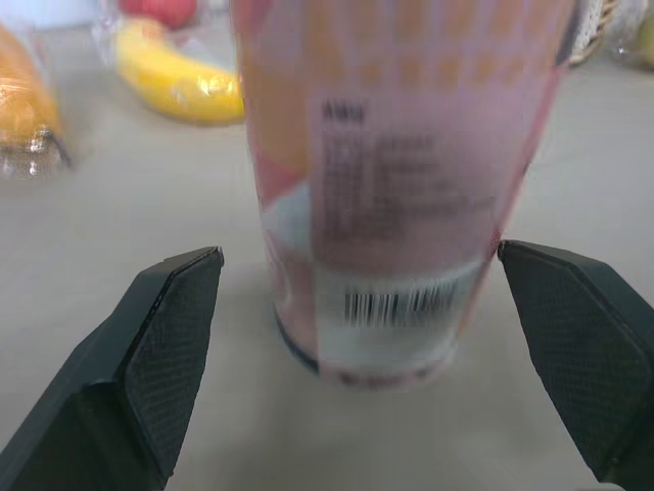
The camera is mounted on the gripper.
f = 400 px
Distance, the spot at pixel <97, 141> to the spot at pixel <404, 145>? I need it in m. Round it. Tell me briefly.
Straight line: 0.24 meters.
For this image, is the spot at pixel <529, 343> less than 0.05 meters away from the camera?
No
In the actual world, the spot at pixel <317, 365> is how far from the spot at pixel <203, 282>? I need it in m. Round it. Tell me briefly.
approx 0.05 meters
